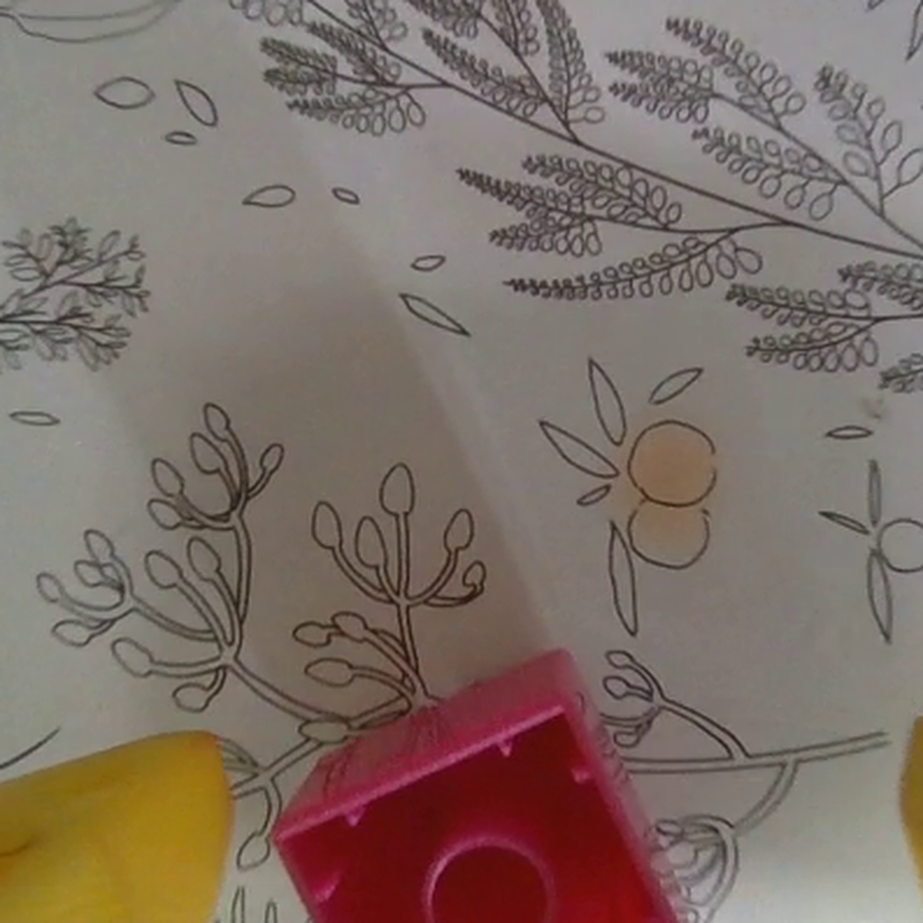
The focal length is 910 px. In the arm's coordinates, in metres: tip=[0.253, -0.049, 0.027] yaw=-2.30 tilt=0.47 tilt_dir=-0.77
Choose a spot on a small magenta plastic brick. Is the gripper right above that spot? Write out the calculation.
Small magenta plastic brick: at (463, 854)
Spot straight below the gripper: (564, 769)
Gap right in the image ~ -0.010 m
Gap up in the image ~ -0.007 m
Image right, in the arm's axes = (cos(yaw), sin(yaw)) = (cos(-2.30), sin(-2.30)) = (-0.666, -0.746)
Image up, in the arm's axes = (-sin(yaw), cos(yaw)) = (0.746, -0.666)
Move = gap right * image right + gap up * image up = -0.010 * (-0.666, -0.746) + (-0.007) * (0.746, -0.666) = (0.001, 0.012) m
Target = tip + move = (0.253, -0.049) + (0.001, 0.012) = (0.254, -0.037) m
Distance to move = sqrt(0.001**2 + 0.012**2) = 0.012 m
Lined up (within 0.02 m)? 0.012 < 0.02, so yes
